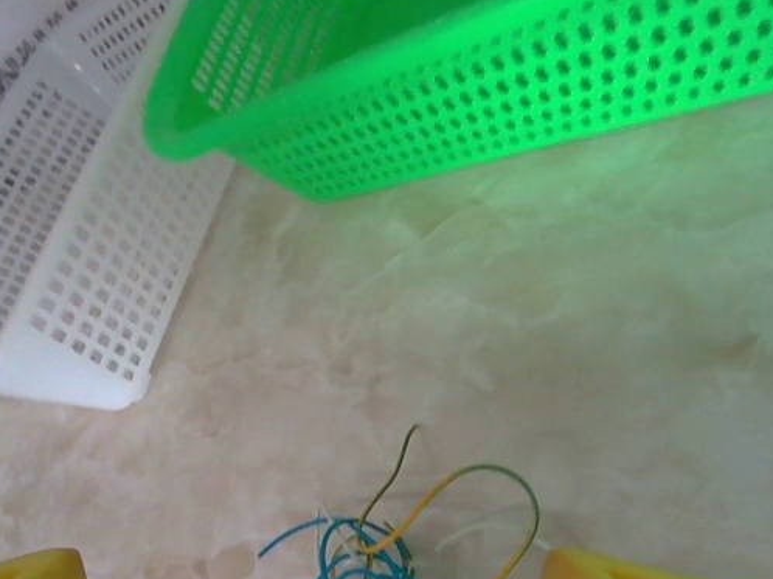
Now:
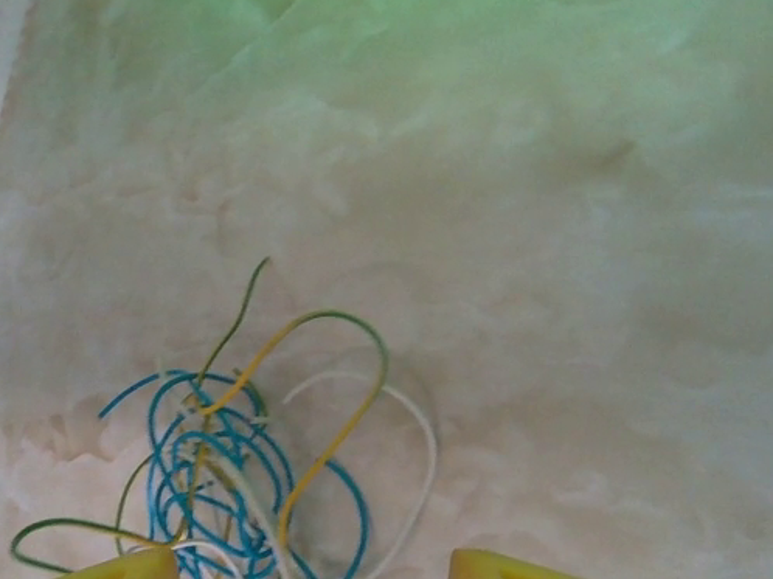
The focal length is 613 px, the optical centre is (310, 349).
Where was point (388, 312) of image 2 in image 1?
[534, 475]
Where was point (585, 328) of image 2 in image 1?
[732, 493]
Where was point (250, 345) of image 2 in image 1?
[398, 501]
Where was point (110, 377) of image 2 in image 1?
[258, 527]
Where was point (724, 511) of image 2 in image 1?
out of view
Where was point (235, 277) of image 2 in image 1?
[384, 440]
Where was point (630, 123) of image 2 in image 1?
[751, 320]
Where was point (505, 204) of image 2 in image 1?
[640, 383]
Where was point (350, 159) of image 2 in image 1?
[493, 344]
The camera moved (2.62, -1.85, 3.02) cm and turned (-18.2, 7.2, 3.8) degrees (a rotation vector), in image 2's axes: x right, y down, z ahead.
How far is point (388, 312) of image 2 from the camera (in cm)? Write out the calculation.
Match in image 1: (534, 475)
Lens distortion: small
Without the rotation = (534, 475) rotated by (18.2, -7.2, -3.8) degrees = (449, 265)
Disparity in x = 449 - 388 = 61 px
Pixels from centre = 449 - 310 = 139 px
Depth = (focal length * move right - pixels from centre * move ahead) / disparity = (613 * 2.62 - 139 * 3.02) / 61 = (1606.06 - 419.78) / 61 = 1186.28 / 61 = 19.4 cm
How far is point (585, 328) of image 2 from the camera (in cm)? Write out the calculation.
Match in image 1: (732, 493)
Lens distortion: small
Without the rotation = (732, 493) rotated by (18.2, -7.2, -3.8) degrees = (623, 269)
Disparity in y = 269 - 328 = -59 px
Pixels from centre = 269 - 349 = -80 px
Depth = (focal length * move down - pixels from centre * move ahead) / disparity = (613 * (-1.85) - (-80) * 3.02) / (-59) = (-1134.05 - (-241.6)) / (-59) = -892.45 / (-59) = 15.1 cm
